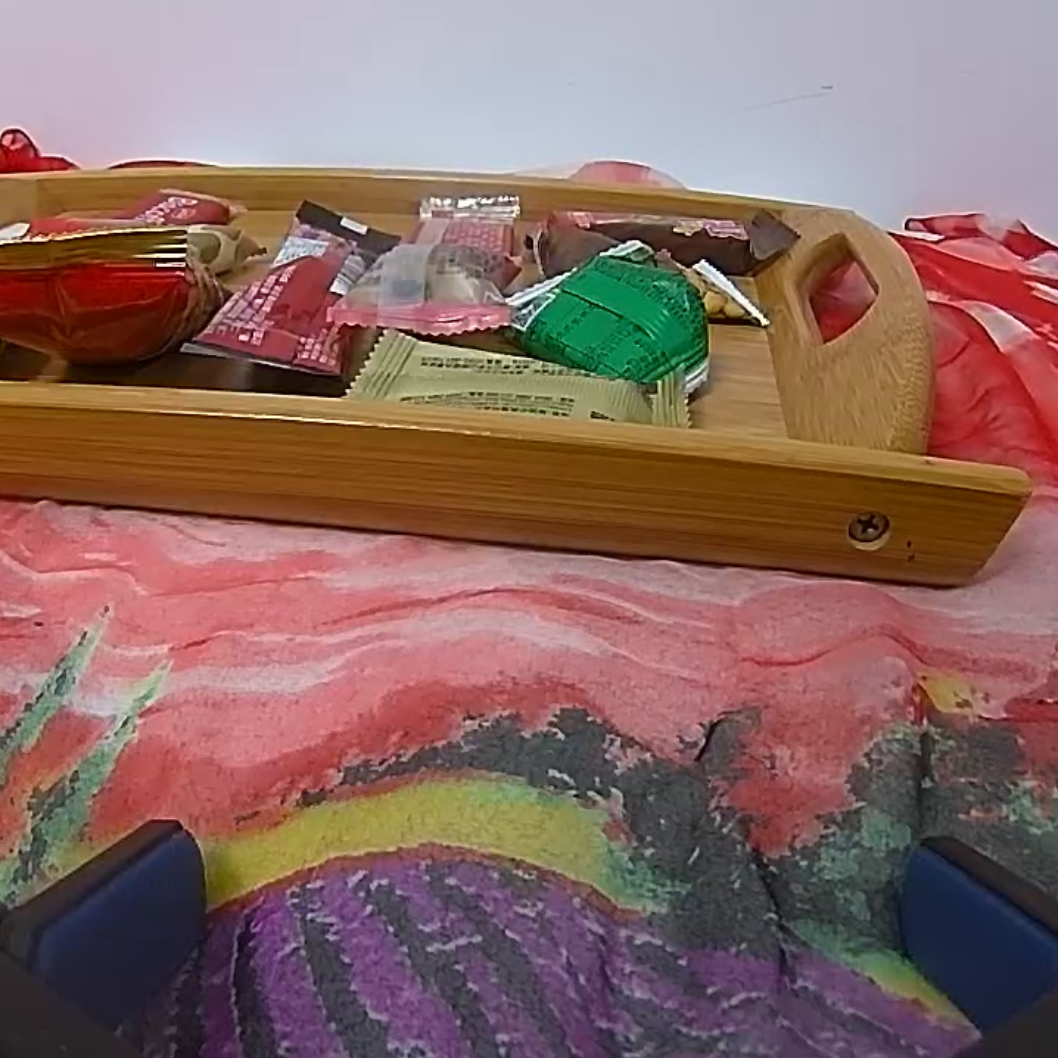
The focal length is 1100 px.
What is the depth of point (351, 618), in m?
0.200
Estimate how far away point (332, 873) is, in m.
0.153
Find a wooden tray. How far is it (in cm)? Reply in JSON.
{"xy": [802, 469], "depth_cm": 20.2}
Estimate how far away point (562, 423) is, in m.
0.210
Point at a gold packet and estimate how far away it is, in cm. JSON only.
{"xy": [410, 370], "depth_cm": 24.9}
